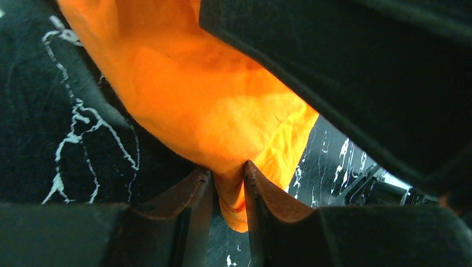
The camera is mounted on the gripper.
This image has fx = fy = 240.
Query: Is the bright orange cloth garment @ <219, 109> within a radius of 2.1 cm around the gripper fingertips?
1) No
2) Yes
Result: 1
